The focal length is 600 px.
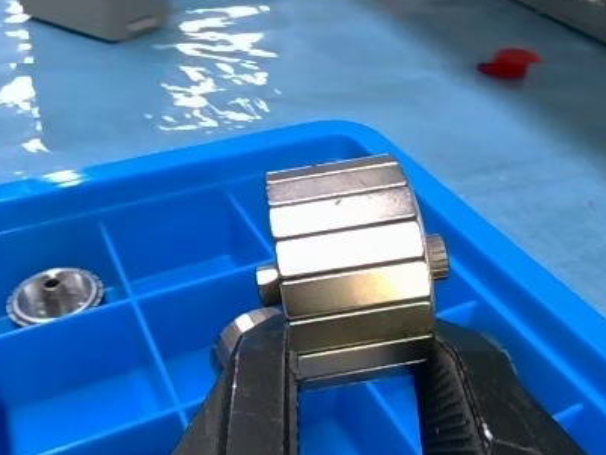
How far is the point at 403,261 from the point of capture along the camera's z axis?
89mm

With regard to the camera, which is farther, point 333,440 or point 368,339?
point 333,440

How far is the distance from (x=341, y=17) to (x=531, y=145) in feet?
0.860

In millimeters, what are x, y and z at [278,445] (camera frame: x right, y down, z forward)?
(-3, 25, 65)

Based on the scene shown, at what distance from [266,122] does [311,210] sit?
0.294 metres

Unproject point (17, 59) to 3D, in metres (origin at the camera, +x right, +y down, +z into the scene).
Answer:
(-0.216, -0.127, 0.447)

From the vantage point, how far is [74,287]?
20.9 centimetres

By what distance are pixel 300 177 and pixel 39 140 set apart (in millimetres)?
291

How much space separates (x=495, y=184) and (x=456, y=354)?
0.274 meters

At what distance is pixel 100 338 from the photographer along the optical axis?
7.69 inches

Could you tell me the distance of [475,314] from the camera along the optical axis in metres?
0.197

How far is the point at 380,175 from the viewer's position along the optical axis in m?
0.099

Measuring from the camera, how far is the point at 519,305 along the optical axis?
0.608 ft

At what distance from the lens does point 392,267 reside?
0.290ft

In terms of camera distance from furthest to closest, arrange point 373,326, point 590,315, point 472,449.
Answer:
1. point 590,315
2. point 373,326
3. point 472,449

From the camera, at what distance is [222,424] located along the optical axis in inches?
2.68

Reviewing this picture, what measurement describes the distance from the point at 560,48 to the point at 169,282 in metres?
0.451

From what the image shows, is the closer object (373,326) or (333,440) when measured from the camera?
(373,326)

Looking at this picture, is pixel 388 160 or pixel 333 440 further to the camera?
pixel 333 440

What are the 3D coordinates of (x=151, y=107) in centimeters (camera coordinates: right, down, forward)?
(-9.9, -7.8, 38.9)

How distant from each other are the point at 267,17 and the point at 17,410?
45.1 cm

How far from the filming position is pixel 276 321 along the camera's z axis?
94mm

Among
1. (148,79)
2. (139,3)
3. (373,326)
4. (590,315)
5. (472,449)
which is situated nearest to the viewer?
(472,449)
